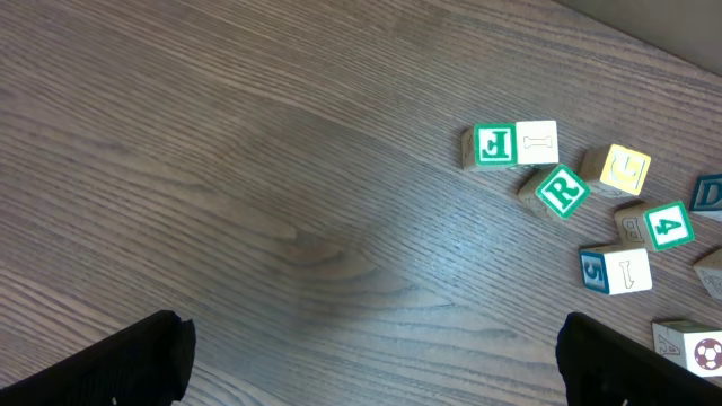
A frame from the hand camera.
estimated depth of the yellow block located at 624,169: 25.5 cm.
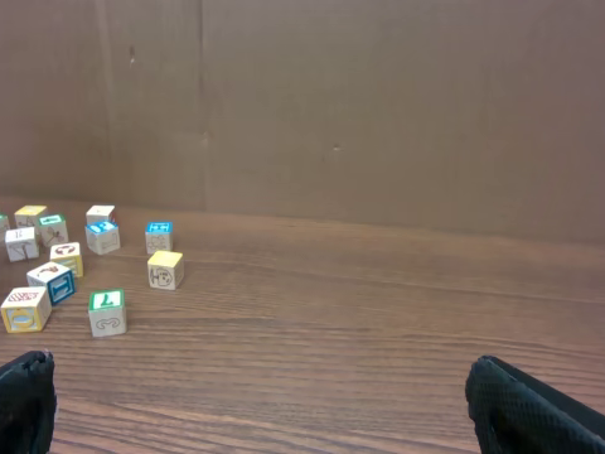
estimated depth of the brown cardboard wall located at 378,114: 56.9 cm.
